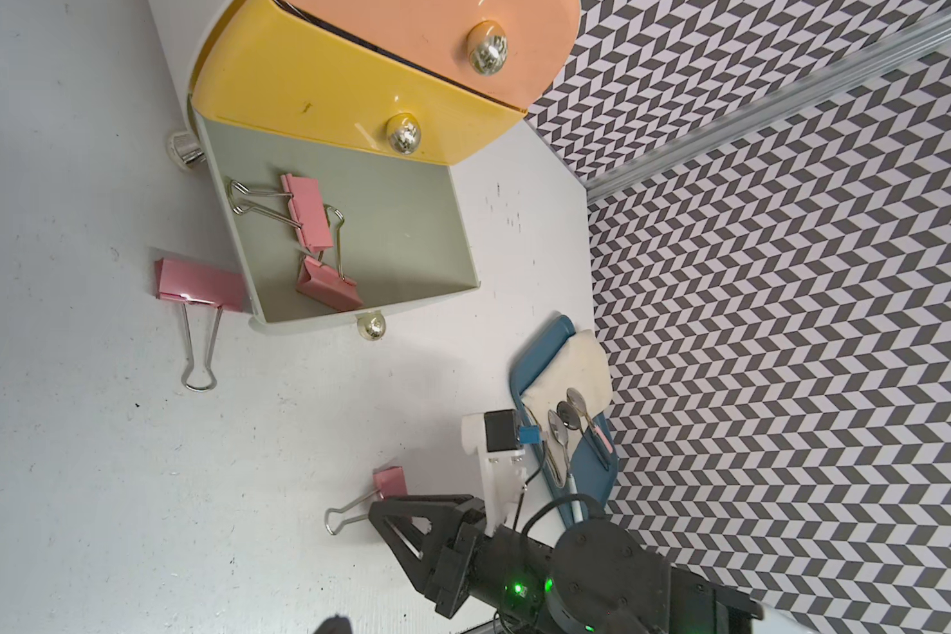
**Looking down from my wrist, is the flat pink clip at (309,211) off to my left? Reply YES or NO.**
YES

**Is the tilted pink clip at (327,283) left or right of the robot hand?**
left

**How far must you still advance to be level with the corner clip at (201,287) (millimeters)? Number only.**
231

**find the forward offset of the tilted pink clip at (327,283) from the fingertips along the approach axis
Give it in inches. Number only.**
11.1

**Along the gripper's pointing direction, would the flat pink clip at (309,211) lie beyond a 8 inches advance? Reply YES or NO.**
YES

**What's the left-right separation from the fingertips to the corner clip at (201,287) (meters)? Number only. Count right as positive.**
-0.176

